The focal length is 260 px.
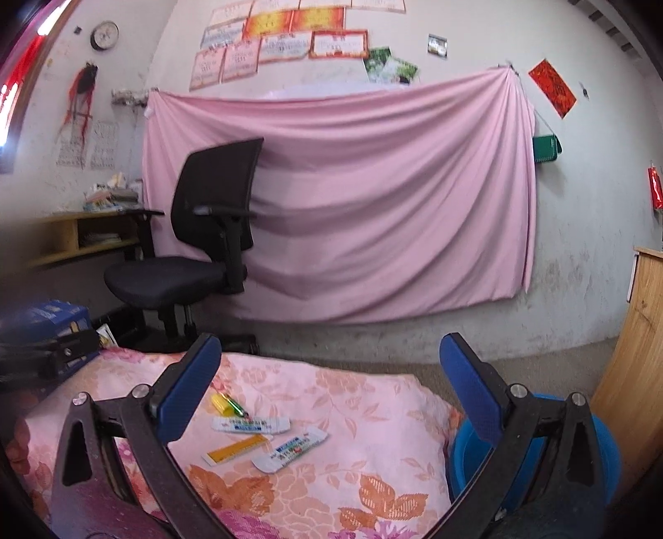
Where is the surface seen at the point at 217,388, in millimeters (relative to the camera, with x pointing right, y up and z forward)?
(-134, -153, 265)

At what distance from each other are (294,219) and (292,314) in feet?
1.32

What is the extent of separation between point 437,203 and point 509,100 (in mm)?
693

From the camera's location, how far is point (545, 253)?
945 millimetres

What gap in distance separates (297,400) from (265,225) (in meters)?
0.85

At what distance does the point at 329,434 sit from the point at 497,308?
3.825 feet

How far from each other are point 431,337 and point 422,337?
46 millimetres

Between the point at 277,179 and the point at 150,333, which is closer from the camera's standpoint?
the point at 277,179

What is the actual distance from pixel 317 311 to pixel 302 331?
17.7cm

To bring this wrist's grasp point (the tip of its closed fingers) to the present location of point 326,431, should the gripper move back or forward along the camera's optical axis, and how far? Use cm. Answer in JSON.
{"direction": "forward", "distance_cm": 8.9}

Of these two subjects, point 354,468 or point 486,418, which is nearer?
point 486,418

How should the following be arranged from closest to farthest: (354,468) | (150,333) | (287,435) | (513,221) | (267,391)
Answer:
(354,468) < (287,435) < (267,391) < (513,221) < (150,333)

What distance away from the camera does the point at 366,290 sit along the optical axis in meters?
1.02

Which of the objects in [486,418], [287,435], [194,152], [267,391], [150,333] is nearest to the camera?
[486,418]

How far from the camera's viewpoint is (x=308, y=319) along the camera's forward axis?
1.07 metres

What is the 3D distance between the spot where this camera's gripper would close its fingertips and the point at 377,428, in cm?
16.6

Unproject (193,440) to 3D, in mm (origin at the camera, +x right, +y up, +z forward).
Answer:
(-124, -164, 171)

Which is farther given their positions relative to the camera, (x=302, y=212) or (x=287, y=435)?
(x=302, y=212)

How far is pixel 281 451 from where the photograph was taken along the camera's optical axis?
7.31 inches

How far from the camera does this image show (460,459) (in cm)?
18.4

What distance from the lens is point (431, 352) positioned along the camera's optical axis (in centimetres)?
111.4

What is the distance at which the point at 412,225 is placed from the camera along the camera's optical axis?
3.188 feet

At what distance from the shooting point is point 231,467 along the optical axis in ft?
0.50

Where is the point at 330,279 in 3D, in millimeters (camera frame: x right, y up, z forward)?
(13, -63, 1031)

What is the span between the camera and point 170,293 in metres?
0.55

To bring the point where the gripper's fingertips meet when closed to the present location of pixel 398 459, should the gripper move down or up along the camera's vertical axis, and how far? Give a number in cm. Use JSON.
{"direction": "down", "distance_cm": 13.7}

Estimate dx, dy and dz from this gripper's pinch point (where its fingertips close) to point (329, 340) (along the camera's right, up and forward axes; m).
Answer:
(0.010, -0.322, 1.032)
